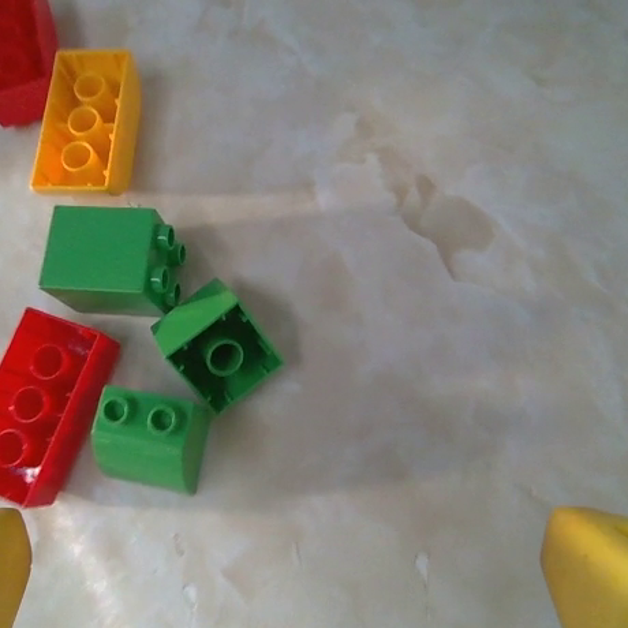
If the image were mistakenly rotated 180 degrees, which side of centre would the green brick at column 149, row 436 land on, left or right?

right

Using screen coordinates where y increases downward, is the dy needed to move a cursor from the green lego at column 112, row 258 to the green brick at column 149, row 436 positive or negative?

positive

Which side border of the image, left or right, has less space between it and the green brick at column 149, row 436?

left

